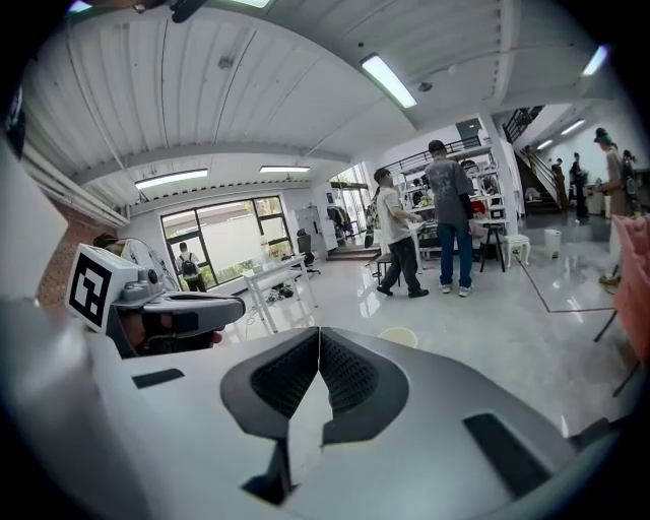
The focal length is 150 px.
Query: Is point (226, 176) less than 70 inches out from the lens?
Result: No.
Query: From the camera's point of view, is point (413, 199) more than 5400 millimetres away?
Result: No.
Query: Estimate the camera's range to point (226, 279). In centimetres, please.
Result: I'd say 386.0 centimetres.
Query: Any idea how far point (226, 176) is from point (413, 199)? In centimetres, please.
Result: About 444.0 centimetres, straight-line.
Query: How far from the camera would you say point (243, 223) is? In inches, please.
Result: Roughly 166.1 inches.
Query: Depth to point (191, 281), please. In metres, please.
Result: Estimated at 2.658 metres.
